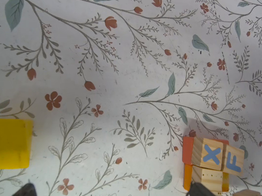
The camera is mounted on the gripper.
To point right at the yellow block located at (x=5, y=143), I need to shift 0.08 m left and 0.00 m up.
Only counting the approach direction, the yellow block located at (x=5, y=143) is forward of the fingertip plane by 0.04 m.
